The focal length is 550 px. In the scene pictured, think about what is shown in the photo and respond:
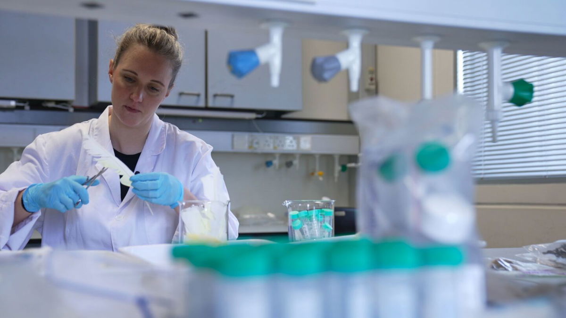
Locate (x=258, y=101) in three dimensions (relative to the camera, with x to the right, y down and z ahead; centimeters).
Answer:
(-15, -35, 328)

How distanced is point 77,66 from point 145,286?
8.67 feet

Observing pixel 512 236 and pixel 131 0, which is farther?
pixel 512 236

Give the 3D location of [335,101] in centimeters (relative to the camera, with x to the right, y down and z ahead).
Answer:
(35, -38, 369)

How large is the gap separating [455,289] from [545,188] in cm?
206

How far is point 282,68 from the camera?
3.36m

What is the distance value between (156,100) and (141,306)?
1.36 m

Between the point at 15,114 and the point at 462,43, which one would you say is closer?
the point at 462,43

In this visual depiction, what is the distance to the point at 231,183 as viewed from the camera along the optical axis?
11.7ft

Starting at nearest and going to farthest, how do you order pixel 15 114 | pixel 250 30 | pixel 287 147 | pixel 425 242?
pixel 425 242, pixel 250 30, pixel 15 114, pixel 287 147

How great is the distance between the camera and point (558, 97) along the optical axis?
7.96ft

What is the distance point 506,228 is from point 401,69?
1306 millimetres

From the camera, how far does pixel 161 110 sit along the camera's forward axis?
3.06 m

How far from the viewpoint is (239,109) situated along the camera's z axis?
130 inches

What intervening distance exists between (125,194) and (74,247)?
0.77 feet

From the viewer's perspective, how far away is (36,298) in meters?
0.69

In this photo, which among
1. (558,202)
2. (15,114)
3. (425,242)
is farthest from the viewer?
(15,114)

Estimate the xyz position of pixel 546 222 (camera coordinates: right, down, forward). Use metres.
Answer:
(1.15, 0.28, 2.39)

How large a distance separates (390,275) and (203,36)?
2.82m

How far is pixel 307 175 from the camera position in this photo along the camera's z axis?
3.74 metres

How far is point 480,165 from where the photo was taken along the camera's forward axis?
113 inches

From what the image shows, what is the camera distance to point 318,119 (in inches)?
143

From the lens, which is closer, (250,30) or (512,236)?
(250,30)
